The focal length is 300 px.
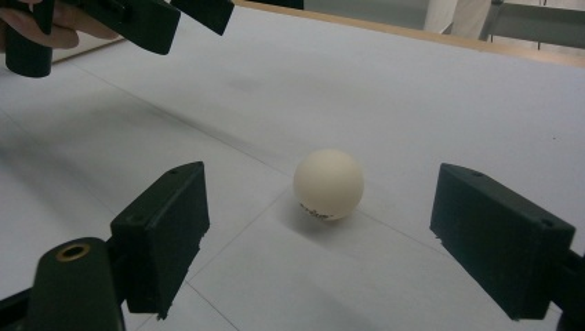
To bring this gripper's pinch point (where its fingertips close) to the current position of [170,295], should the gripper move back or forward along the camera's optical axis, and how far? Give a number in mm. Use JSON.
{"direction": "back", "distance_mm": 39}

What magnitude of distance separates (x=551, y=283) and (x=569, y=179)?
0.603ft

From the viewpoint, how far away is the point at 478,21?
4.773ft

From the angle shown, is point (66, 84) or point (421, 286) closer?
point (421, 286)

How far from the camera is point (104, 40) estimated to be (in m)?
0.395

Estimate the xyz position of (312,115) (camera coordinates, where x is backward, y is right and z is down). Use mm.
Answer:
(-264, 18, -44)

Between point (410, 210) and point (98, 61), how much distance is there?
0.397 metres

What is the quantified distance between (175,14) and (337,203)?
12.0 cm

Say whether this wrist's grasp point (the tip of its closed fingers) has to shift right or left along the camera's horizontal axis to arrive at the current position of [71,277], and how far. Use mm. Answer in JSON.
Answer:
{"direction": "left", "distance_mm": 49}

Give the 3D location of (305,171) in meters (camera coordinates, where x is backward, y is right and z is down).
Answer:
(-0.164, 0.007, 0.004)

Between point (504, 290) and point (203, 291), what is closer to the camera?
point (504, 290)

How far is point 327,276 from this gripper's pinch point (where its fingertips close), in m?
0.065

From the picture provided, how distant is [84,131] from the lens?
25.9 cm

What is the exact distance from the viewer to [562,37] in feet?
4.647

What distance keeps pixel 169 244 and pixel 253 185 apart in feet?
0.430

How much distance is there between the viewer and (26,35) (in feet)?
0.608

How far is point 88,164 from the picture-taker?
0.226m

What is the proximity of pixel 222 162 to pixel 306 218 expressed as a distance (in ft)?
0.264

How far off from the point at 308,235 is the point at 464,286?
8.2 cm

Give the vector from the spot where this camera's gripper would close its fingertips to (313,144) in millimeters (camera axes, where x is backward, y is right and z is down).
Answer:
(-121, 8, -23)

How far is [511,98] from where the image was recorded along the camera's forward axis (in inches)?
10.73

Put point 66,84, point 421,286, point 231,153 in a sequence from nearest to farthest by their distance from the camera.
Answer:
point 421,286
point 231,153
point 66,84

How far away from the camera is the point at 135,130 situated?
25.7 cm

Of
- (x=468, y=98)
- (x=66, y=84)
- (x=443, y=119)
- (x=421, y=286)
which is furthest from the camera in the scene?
(x=66, y=84)

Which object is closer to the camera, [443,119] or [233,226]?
[233,226]

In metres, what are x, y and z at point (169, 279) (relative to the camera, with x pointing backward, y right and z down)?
(-0.073, -0.030, 0.028)

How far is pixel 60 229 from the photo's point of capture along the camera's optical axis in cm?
18.1
